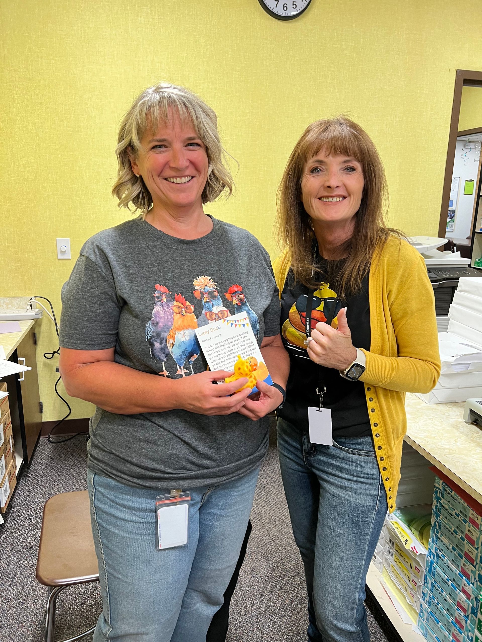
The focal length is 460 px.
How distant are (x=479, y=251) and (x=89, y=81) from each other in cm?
450

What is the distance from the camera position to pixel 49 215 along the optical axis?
282 centimetres

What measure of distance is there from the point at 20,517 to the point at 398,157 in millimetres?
3140

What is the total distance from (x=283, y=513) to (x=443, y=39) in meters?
3.14

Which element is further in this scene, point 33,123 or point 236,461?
point 33,123

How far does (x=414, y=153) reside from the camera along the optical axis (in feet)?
10.4

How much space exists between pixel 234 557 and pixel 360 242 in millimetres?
822

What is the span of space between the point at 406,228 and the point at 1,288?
9.06 ft

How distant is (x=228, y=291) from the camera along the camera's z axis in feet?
3.26

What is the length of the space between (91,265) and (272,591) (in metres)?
1.57

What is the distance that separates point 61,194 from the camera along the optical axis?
281 centimetres

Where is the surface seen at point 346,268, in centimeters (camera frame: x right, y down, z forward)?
(26, -13, 115)

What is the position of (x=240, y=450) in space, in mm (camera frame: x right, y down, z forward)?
(0, 286, 1015)

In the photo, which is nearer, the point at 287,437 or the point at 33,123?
the point at 287,437

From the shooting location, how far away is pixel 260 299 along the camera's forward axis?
1.06 meters

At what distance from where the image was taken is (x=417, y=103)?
122 inches

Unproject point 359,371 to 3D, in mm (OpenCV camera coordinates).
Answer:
(280, 119, 1087)

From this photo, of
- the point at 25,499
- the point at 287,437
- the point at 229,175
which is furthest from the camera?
the point at 25,499

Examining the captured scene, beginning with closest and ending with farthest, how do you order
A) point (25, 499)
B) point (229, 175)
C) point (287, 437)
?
point (229, 175) < point (287, 437) < point (25, 499)

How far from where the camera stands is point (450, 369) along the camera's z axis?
1616mm

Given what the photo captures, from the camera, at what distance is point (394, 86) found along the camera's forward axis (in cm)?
305

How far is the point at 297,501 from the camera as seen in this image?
1291 millimetres

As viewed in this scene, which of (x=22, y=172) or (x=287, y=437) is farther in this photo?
(x=22, y=172)
